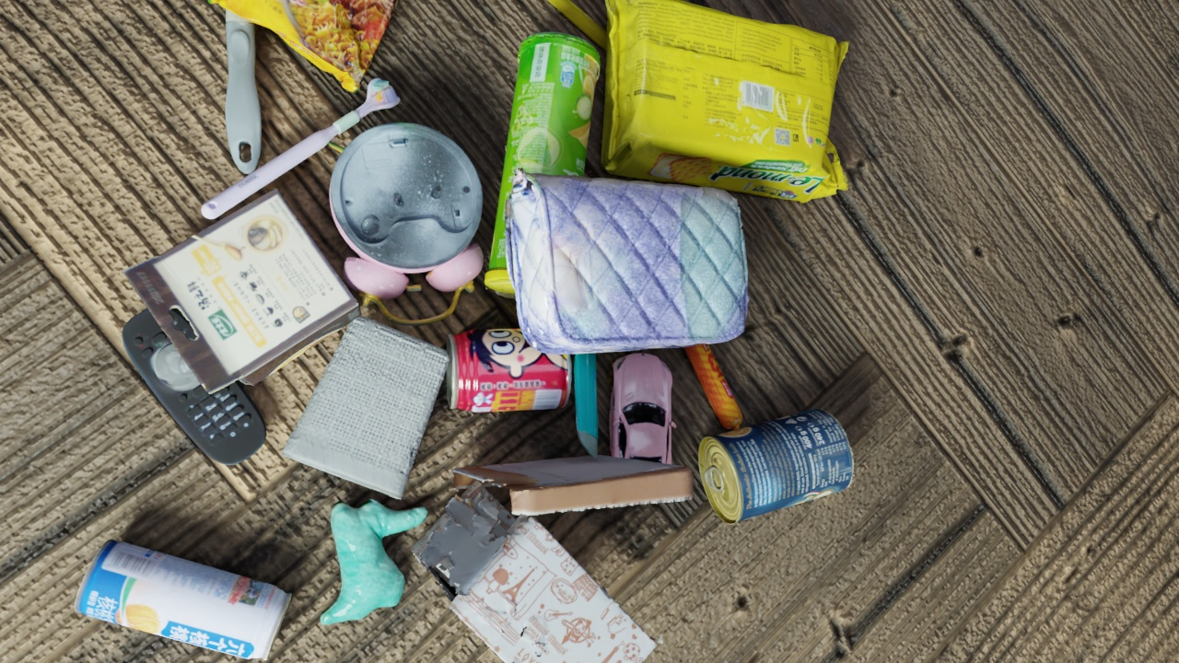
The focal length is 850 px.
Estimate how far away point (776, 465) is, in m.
0.684
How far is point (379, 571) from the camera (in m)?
0.643
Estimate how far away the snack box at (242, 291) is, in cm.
64.4
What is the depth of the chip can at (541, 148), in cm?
70.7
